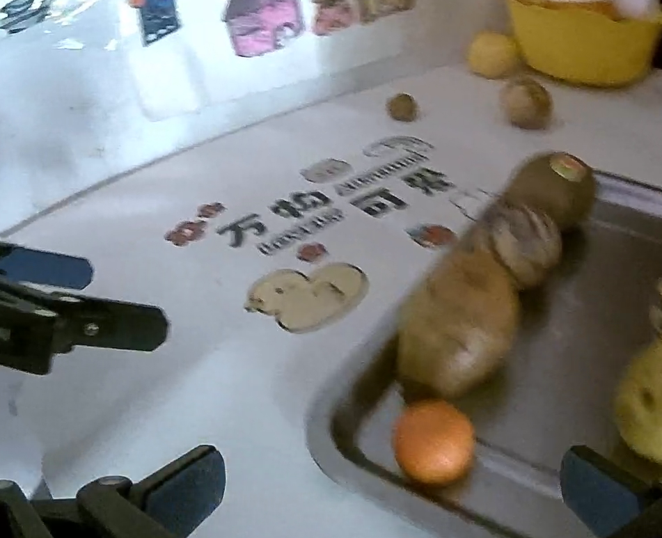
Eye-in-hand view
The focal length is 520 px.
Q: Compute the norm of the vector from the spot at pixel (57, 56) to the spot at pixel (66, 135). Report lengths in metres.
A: 0.075 metres
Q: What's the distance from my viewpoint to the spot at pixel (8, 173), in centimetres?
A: 40.3 centimetres
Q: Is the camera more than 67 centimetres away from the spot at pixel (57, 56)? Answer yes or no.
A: No
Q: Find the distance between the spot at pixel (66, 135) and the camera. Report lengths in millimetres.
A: 420 millimetres
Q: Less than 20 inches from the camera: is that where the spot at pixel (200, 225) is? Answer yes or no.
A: Yes
